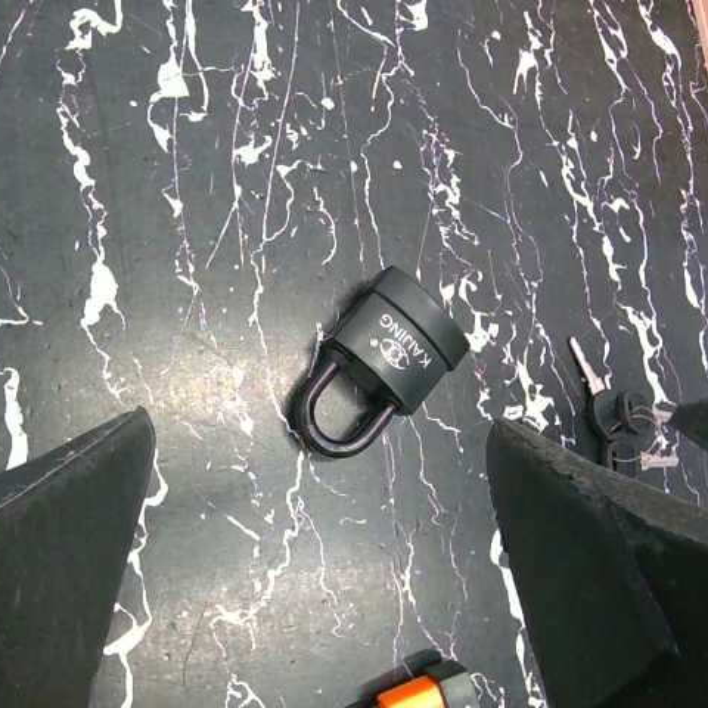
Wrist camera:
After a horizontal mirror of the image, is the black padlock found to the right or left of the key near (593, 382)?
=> Right
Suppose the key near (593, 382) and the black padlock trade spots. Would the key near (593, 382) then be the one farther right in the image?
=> No
